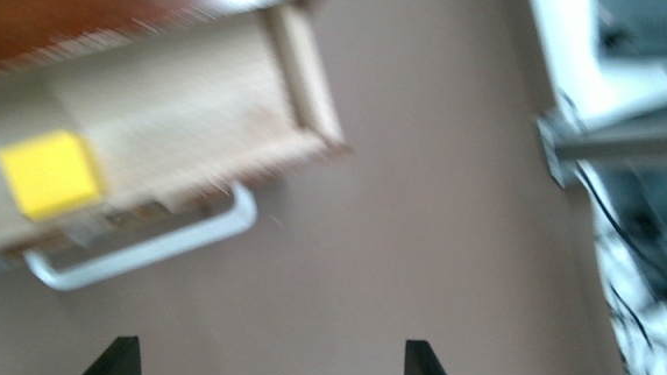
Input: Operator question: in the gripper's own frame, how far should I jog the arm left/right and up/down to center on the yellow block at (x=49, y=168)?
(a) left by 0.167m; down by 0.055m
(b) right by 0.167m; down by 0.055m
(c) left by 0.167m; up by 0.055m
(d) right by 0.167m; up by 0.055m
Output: (c) left by 0.167m; up by 0.055m
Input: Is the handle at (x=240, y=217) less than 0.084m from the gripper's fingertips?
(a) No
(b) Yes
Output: (a) No
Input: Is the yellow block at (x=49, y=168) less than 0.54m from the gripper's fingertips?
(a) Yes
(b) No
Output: (a) Yes
